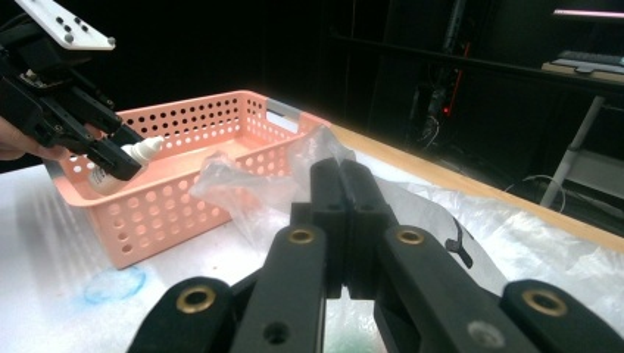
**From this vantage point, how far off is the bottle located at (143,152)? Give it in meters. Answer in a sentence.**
Looking through the camera, the bottle located at (143,152) is about 0.294 meters away.

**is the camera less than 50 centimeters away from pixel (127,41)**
no

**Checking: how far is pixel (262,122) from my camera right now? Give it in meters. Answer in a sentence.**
In this image, the depth of pixel (262,122) is roughly 0.523 meters.

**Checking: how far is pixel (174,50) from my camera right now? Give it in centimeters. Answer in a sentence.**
The camera sees pixel (174,50) at a depth of 121.3 centimeters.

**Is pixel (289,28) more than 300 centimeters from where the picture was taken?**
no

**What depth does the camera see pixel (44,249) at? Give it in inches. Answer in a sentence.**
The range from the camera to pixel (44,249) is 12.5 inches.

